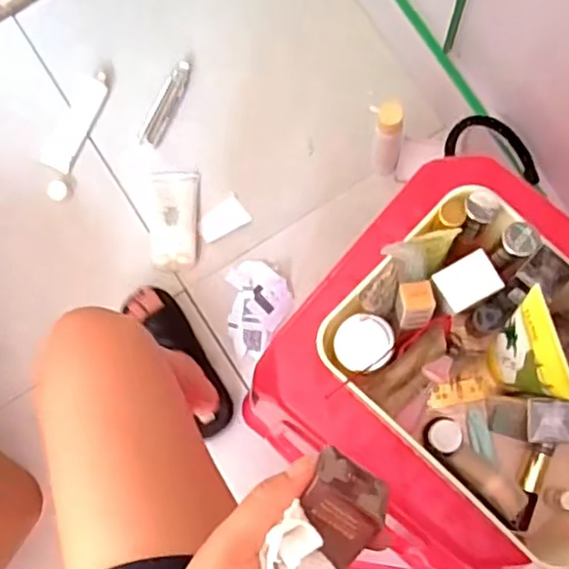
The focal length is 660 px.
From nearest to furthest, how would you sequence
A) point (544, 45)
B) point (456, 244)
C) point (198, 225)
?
point (456, 244)
point (544, 45)
point (198, 225)

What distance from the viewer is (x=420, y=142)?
3.548 ft

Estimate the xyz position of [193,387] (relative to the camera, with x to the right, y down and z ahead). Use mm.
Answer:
(-129, 153, 935)

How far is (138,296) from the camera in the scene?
989mm

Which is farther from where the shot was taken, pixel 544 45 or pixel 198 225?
pixel 198 225

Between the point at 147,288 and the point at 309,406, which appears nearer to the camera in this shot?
the point at 309,406

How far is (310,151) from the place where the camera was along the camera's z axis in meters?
1.093

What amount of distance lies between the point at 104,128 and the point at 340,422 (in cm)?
77.5

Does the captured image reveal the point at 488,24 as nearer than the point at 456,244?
No

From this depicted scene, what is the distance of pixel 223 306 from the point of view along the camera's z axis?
102.6 cm

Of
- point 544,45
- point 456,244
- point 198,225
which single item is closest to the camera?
point 456,244

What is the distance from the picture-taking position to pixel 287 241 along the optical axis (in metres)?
1.072

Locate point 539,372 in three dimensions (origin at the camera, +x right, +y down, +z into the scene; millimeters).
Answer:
(171, 61, 430)

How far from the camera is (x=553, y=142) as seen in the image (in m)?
0.987

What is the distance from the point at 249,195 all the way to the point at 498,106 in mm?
400

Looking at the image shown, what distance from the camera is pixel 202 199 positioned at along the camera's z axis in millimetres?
1089

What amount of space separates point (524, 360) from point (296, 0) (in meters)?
0.893

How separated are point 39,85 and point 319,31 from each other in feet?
1.538

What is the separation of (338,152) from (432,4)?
0.246 meters

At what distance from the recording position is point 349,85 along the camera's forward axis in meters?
1.111

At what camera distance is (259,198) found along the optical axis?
1.087m

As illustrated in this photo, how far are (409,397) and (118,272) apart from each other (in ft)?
2.107

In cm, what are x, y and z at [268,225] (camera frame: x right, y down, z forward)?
(-2.4, -8.7, 107.8)
